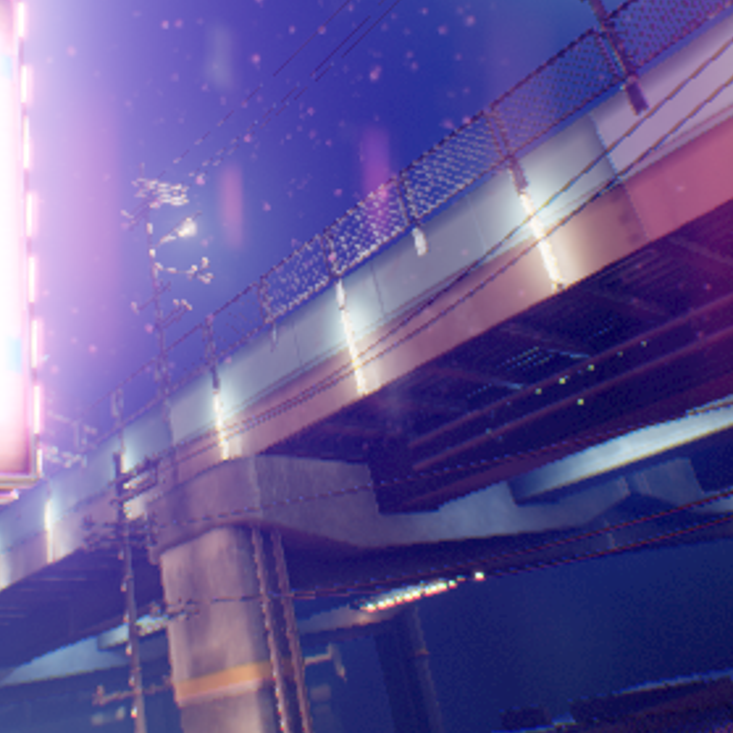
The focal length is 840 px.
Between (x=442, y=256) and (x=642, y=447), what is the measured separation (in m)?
9.68

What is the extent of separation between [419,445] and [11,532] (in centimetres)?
1677

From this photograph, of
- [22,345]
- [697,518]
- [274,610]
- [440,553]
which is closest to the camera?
[22,345]

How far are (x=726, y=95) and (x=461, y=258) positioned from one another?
17.8ft

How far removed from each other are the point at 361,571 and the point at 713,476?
54.2 feet

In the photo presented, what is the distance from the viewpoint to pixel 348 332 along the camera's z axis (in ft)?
59.3

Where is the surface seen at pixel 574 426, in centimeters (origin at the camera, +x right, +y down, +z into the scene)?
(418, 103, 1833)

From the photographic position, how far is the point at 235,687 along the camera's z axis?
1925 centimetres

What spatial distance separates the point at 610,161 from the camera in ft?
45.3

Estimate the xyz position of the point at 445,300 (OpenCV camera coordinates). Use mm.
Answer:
(1459, -1380, 16333)

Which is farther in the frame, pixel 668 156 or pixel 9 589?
pixel 9 589

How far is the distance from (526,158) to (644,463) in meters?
12.4

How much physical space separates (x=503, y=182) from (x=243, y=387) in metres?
8.69

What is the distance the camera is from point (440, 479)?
68.5 ft

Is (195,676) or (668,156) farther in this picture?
(195,676)

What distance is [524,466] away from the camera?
68.6 ft

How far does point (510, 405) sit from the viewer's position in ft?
63.8

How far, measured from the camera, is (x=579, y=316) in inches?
652

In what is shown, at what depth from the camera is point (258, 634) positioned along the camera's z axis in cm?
1927

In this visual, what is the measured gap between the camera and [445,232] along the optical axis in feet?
53.6

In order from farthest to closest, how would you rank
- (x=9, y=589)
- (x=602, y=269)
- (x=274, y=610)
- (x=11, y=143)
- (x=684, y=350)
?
(x=9, y=589) > (x=274, y=610) > (x=684, y=350) > (x=602, y=269) > (x=11, y=143)

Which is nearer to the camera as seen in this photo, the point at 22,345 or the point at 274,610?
the point at 22,345

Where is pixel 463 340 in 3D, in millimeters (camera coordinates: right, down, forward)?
(1747, -625, 16004)
